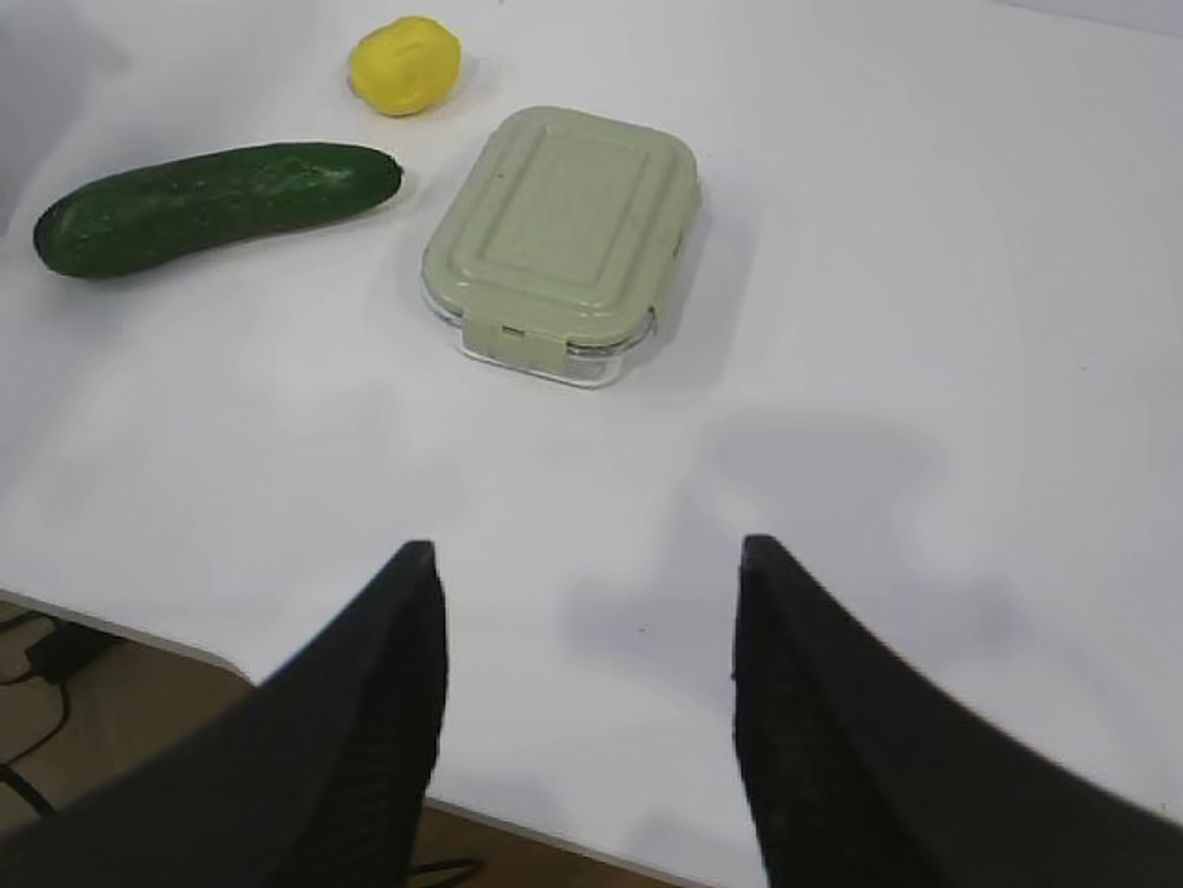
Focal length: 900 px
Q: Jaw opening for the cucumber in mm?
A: 41
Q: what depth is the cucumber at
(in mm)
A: 429
